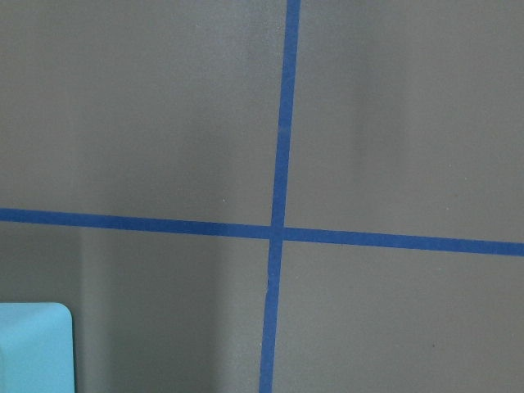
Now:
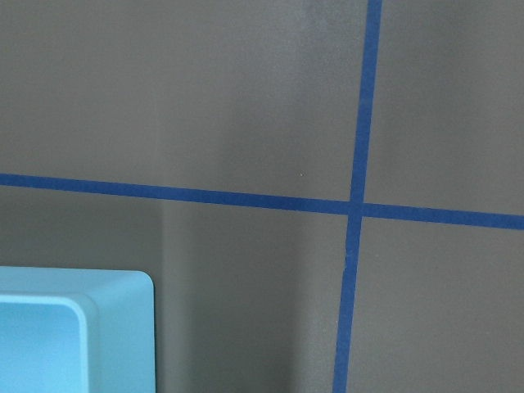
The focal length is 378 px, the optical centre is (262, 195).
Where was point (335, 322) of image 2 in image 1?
[258, 343]
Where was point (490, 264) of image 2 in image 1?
[399, 282]
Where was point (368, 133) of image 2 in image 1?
[287, 160]
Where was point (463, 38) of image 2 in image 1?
[372, 72]
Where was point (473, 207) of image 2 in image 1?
[383, 229]
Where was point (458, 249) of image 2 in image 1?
[370, 269]
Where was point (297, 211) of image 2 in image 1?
[220, 236]
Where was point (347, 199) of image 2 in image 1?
[268, 224]
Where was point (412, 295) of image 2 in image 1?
[330, 314]
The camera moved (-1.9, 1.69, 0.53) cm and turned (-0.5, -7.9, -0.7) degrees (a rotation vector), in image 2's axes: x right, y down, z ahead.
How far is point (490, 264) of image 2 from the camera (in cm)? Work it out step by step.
Match in image 1: (399, 282)
Lens distortion: small
Corrected for the turn = (399, 282) rotated by (0.5, 7.9, 0.7) degrees = (460, 286)
Disparity in x = 460 - 490 = -30 px
Pixels from centre = 460 - 262 = 198 px
Depth = (focal length * move right - pixels from centre * move ahead) / disparity = (378 * (-1.9) - 198 * 0.53) / (-30) = (-718.2 - 104.94) / (-30) = -823.14 / (-30) = 27.4 cm
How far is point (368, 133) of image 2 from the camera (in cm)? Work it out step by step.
Match in image 1: (287, 160)
Lens distortion: small
Corrected for the turn = (287, 160) rotated by (0.5, 7.9, 0.7) degrees = (341, 157)
Disparity in x = 341 - 368 = -27 px
Pixels from centre = 341 - 262 = 79 px
Depth = (focal length * move right - pixels from centre * move ahead) / disparity = (378 * (-1.9) - 79 * 0.53) / (-27) = (-718.2 - 41.87) / (-27) = -760.07 / (-27) = 28.2 cm
